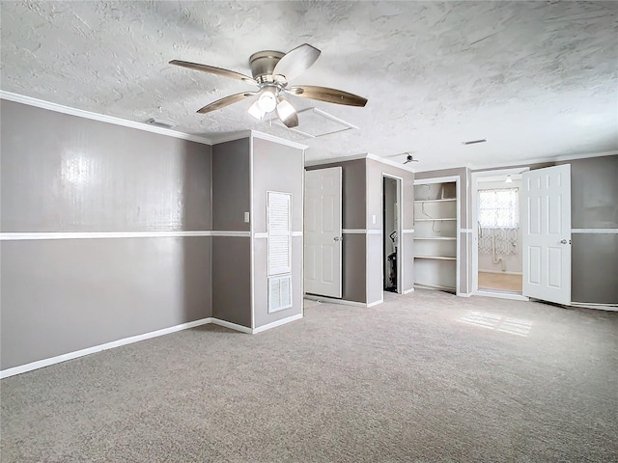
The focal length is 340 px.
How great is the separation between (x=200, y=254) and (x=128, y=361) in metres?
1.47

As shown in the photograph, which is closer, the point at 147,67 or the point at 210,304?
the point at 147,67

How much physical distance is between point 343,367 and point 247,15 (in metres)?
2.61

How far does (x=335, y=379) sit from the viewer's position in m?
2.67

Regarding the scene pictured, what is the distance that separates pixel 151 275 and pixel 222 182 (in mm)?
1336

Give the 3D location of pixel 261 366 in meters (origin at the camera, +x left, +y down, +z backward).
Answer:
(0.41, 1.16, -2.93)

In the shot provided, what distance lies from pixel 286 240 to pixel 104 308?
2.06m

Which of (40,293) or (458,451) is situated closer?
(458,451)

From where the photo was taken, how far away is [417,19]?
1743 mm

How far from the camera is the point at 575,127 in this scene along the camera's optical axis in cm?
365

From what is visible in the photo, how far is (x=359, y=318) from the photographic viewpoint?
4434 mm

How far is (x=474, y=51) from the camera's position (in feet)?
6.75

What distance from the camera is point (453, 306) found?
5.12 metres

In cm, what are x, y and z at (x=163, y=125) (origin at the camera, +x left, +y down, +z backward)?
(155, -113, -362)

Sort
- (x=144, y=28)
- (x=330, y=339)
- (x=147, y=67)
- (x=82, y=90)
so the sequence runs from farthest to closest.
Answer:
1. (x=330, y=339)
2. (x=82, y=90)
3. (x=147, y=67)
4. (x=144, y=28)

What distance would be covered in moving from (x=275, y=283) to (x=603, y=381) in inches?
123

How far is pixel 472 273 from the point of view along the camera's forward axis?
5.96 metres

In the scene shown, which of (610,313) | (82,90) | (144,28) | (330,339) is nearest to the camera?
(144,28)

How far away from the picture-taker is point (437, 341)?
11.6ft

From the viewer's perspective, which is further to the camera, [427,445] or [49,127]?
[49,127]

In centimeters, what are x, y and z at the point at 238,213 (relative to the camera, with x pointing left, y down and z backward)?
(83, -21, -398)

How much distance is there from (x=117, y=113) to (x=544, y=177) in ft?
18.8

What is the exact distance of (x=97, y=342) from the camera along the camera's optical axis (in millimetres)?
3268
